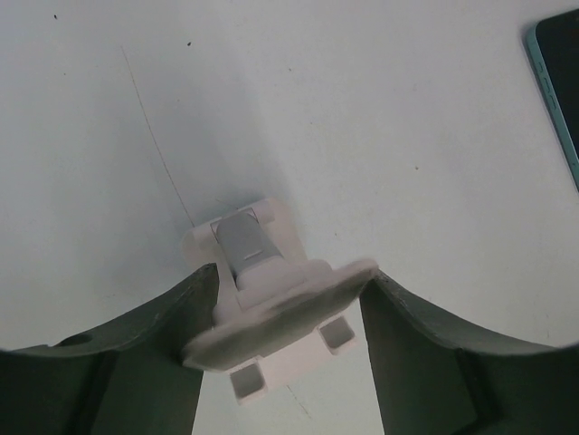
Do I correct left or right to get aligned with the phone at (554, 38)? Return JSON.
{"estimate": "right"}
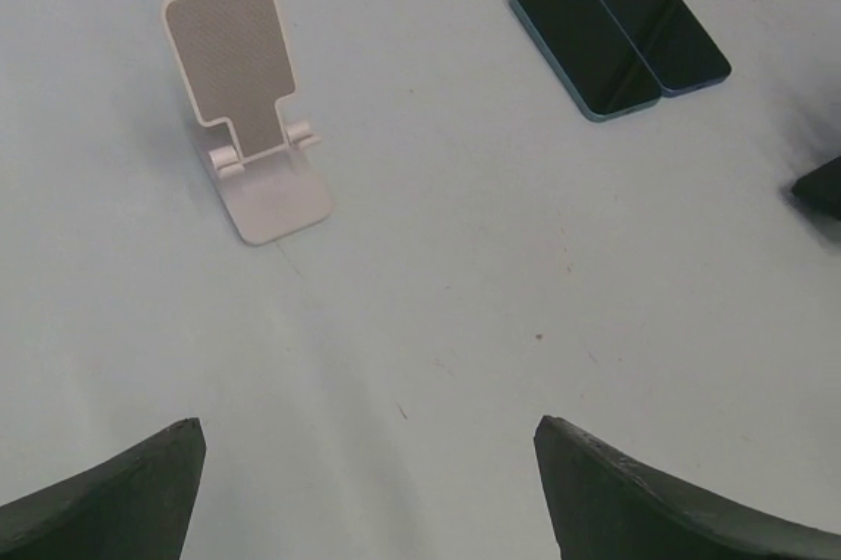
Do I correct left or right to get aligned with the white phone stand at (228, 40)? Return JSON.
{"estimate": "left"}
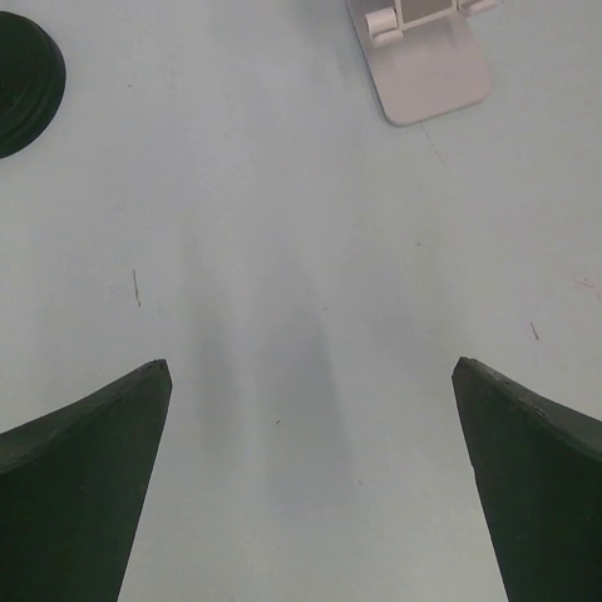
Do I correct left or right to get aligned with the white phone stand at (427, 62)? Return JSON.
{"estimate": "right"}
